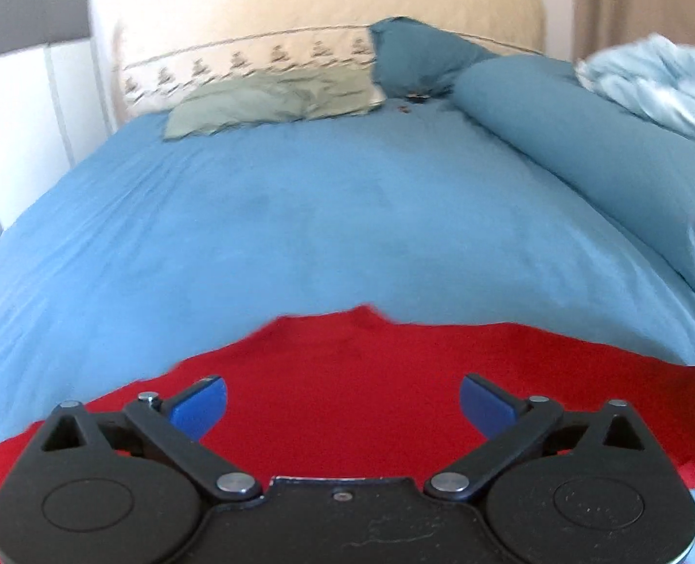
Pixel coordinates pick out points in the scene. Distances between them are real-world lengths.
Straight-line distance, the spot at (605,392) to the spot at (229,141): 0.901 m.
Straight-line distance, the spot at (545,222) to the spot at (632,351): 0.244 m.
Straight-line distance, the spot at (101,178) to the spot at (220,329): 0.657 m.
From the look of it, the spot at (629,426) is 0.068 m from the camera.
